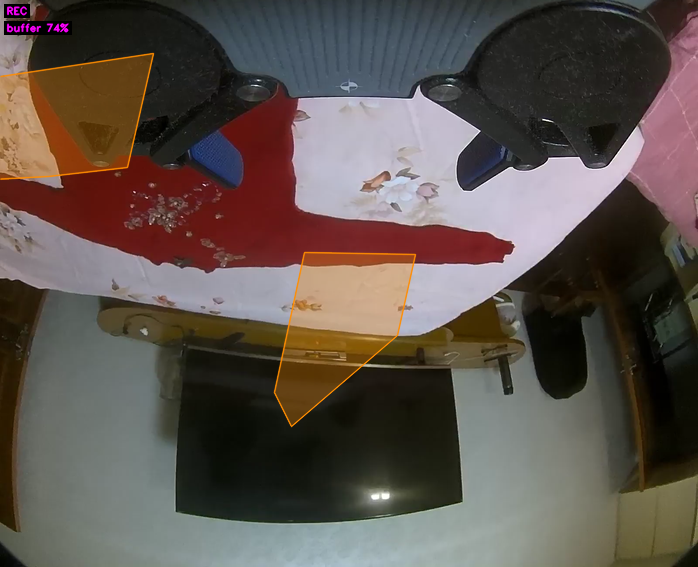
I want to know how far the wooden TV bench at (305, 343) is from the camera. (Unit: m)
About 1.303m.

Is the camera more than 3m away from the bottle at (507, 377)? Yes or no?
No.

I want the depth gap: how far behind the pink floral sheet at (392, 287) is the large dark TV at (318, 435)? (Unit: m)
About 0.426m.

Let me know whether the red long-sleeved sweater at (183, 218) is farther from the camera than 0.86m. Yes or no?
No.

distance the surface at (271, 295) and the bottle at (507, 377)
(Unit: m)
About 1.536m.

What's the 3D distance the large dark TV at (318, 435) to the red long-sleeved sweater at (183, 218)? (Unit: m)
About 0.998m.

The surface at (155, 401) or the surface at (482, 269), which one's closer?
The surface at (482, 269).

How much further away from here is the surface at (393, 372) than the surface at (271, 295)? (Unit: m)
About 0.634m.

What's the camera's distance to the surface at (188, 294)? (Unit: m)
About 0.771m.

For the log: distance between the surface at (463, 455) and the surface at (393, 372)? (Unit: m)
About 0.737m.

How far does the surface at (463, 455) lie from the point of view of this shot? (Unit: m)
About 1.511m.

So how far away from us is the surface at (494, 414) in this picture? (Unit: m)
About 1.696m.

